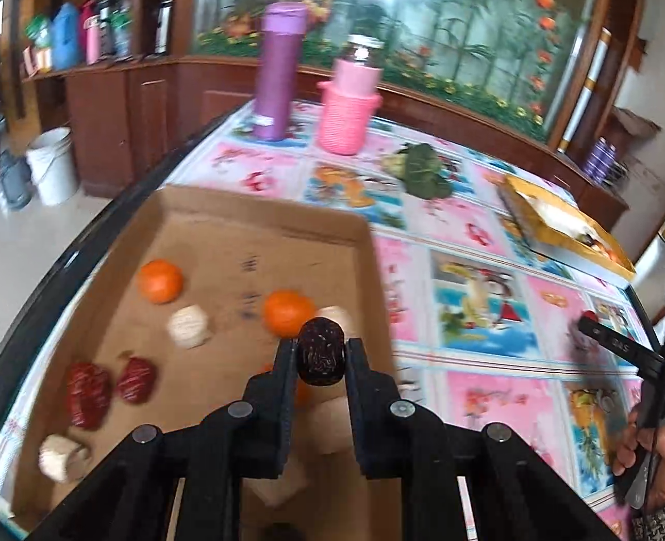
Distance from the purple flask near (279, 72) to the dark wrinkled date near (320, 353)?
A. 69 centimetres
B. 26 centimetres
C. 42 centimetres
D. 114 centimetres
C

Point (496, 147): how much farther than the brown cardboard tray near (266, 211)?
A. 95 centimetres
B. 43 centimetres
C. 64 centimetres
A

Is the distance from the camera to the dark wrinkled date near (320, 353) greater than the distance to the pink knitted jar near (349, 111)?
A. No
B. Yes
A

